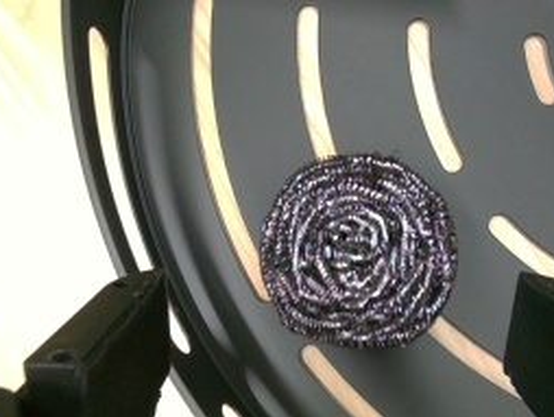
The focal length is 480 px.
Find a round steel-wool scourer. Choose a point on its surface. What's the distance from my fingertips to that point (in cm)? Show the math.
Where the fingertips would meet: at (329, 289), depth ≈ 11.2 cm
Round steel-wool scourer: at (358, 249), depth ≈ 13.2 cm
Ahead = object depth - fingertip depth = 13.2 - 11.2 = 2.0 cm
Right of the fingertips ≈ 1.0 cm
Down from the fingertips ≈ -1.0 cm
Straight-line distance = sqrt(ahead^2 + right^2 + down^2) = sqrt(2.0^2 + 1.0^2 + (-1.0)^2) = 2.4 cm
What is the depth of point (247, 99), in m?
0.176
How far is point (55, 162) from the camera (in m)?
0.184
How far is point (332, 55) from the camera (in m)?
0.174
